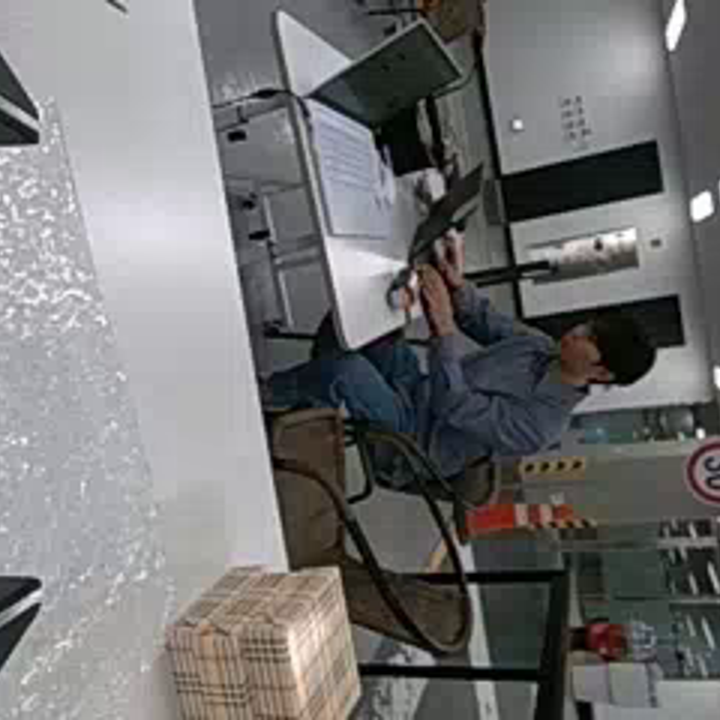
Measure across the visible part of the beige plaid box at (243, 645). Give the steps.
Real size ≈ 12.9 cm
Edge pixels: (169, 645), (349, 645)
Apparent size = 349 - 169 = 180 px
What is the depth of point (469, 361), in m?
2.048
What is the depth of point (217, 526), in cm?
51.6
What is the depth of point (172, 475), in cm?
47.3
